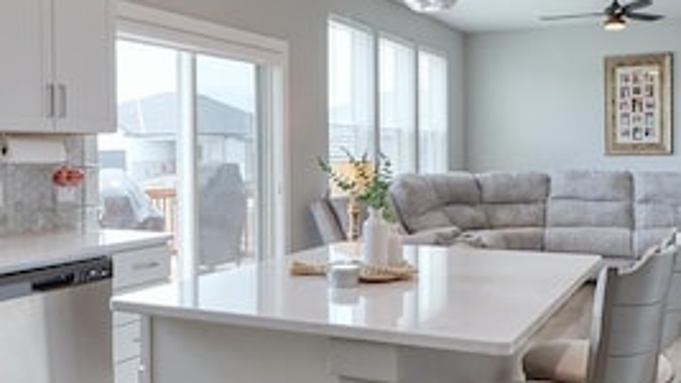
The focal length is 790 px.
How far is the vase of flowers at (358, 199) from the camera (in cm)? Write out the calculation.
Opposite edges: (331, 158), (354, 240)
Actual size ≈ 26.5 cm
Apparent size = √((354 − 331)² + (240 − 158)²) = 85 px
Distance = focal length × actual size ÷ apparent size = 790 × 26.5 ÷ 85 = 246.3 cm
